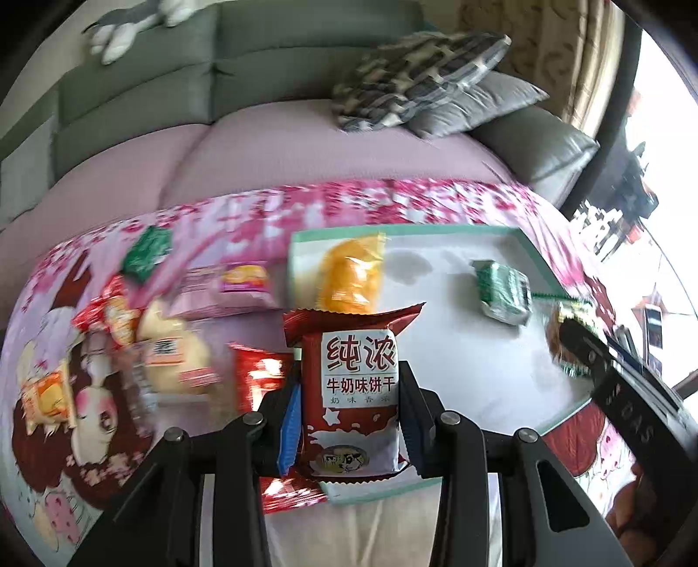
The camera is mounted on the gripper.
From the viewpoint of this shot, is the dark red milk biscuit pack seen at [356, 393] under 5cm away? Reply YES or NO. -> NO
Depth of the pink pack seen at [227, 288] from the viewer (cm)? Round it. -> Roughly 20cm.
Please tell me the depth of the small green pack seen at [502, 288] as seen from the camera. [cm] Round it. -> It's about 23cm away.
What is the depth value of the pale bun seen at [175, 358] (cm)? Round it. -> About 16cm.
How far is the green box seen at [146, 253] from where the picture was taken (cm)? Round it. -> Roughly 23cm from the viewpoint.
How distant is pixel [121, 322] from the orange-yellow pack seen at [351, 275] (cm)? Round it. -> 20cm or so.
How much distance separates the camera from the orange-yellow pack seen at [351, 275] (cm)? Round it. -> The orange-yellow pack seen at [351, 275] sits about 19cm away.
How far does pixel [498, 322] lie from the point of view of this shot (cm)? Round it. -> It's about 24cm away.
